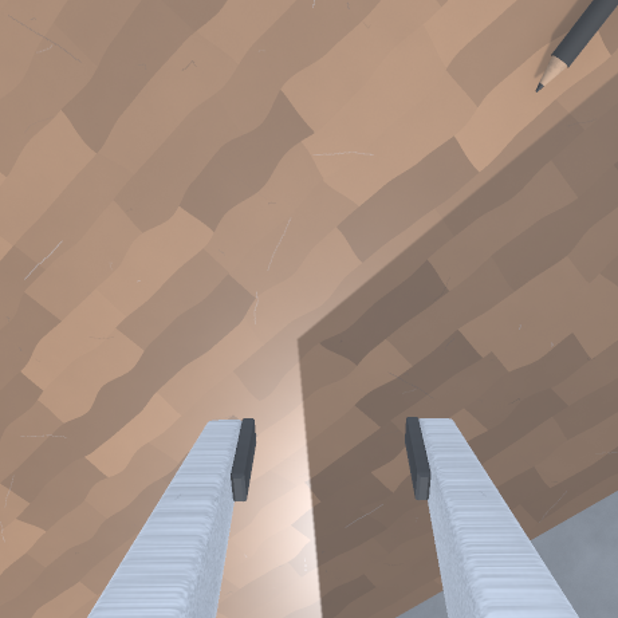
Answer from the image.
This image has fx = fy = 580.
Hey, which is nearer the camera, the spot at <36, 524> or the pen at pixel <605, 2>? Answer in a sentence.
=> The pen at pixel <605, 2> is closest.
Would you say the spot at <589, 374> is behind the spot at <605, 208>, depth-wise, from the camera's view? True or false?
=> True.
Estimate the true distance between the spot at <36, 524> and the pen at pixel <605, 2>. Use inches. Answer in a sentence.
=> It comes to 17.1 inches.
